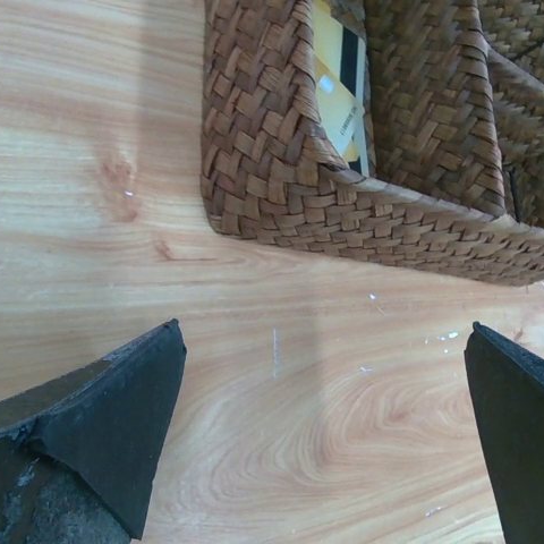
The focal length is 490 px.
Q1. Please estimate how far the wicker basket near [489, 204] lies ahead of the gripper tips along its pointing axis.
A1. 87 mm forward.

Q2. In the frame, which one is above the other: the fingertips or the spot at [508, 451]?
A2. In the frame, the fingertips are above the spot at [508, 451].

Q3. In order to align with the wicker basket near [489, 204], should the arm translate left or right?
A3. Looks like right.

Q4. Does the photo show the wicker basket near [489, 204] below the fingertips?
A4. No.

